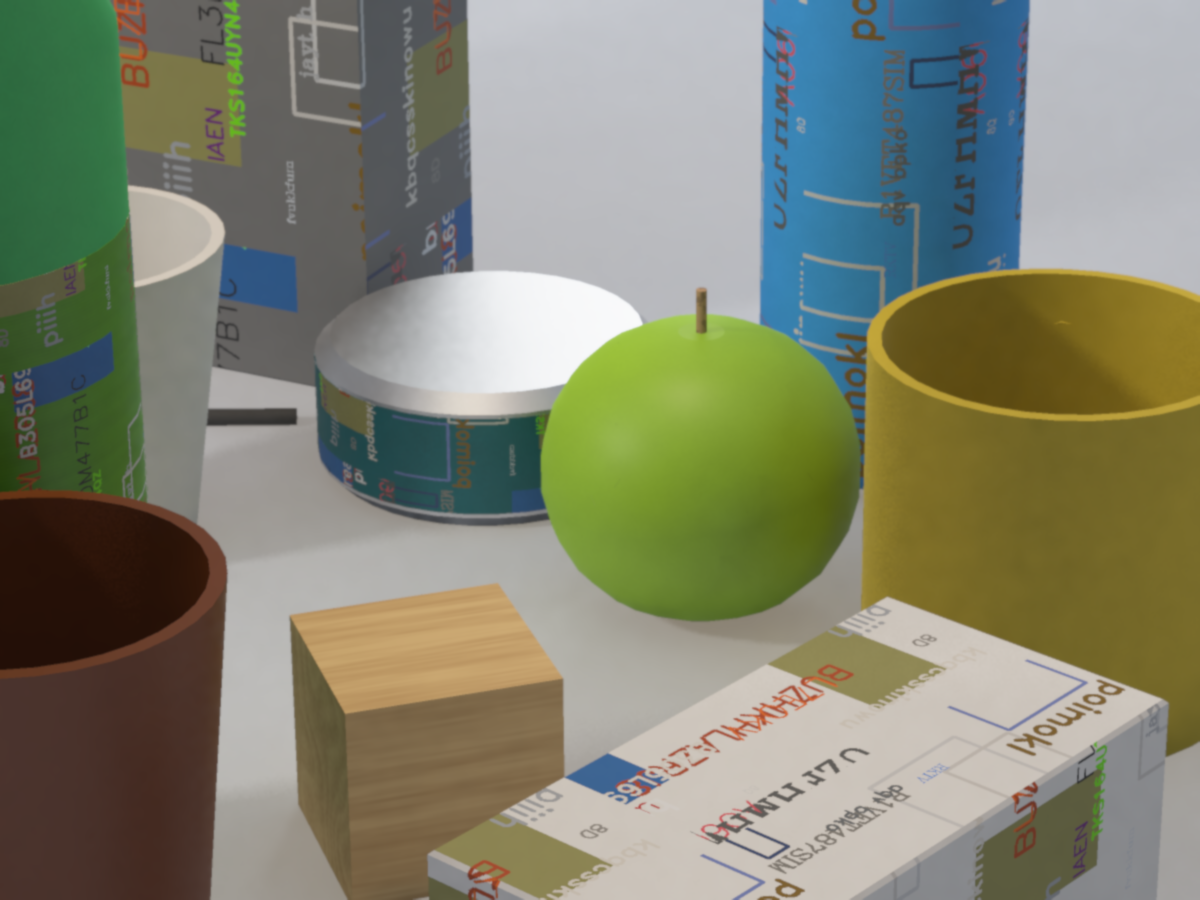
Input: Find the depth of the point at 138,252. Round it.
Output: 92 cm
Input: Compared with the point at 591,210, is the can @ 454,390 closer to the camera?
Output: Yes
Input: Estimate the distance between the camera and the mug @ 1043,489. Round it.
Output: 79 cm
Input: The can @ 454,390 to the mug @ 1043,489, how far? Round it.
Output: 18 cm
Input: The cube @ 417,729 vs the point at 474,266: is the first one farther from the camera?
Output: No
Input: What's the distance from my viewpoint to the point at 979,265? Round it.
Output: 92 cm
